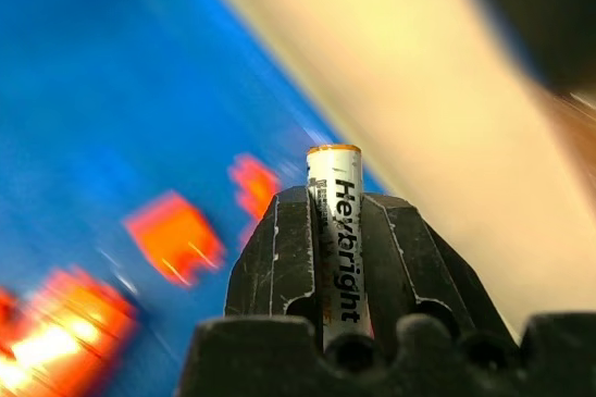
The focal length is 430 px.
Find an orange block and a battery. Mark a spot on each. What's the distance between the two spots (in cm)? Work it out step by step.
Orange block: at (171, 232), depth: about 21.1 cm
Battery: at (335, 170), depth: about 10.8 cm
Gap in the image plane: about 7.7 cm
Depth gap = 21.1 - 10.8 = 10.3 cm
Total distance = sqrt(gap in the image plane^2 + depth gap^2) = sqrt(7.7^2 + 10.3^2) = 12.9 cm
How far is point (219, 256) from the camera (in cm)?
20.9
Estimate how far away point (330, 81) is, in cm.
25.9
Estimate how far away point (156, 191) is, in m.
0.219
